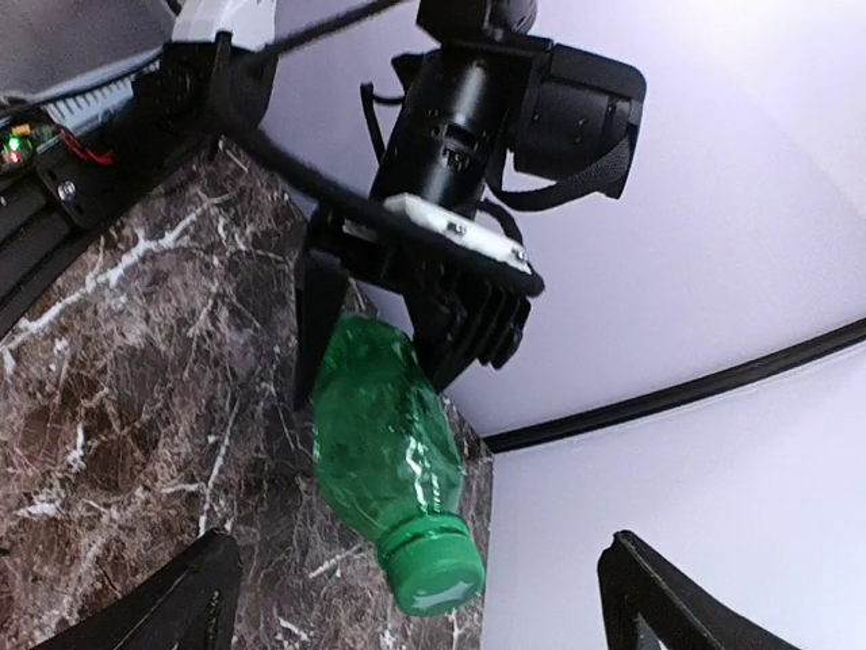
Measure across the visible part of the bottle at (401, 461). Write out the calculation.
Actual span ≈ 5.5 cm
Edge pixels: (323, 491), (453, 442)
Apparent span = √((453 - 323)² + (491 - 442)²) = 139 px
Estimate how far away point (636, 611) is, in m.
0.076
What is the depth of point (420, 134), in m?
0.209
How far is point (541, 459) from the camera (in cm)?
82.5
